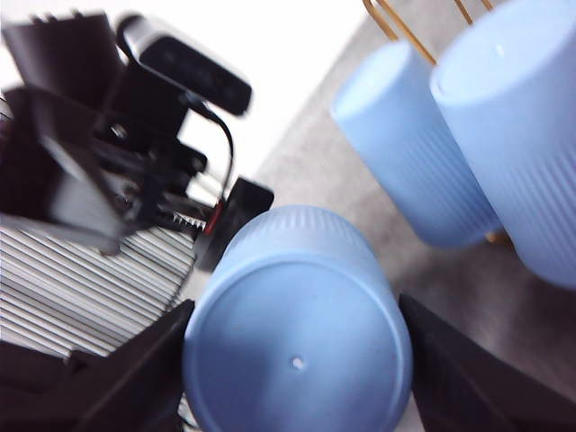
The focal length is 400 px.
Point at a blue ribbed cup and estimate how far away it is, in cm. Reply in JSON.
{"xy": [384, 110], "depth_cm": 21.4}
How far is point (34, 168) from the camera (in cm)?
20.6
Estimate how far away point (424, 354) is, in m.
0.098
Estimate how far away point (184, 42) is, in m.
0.192
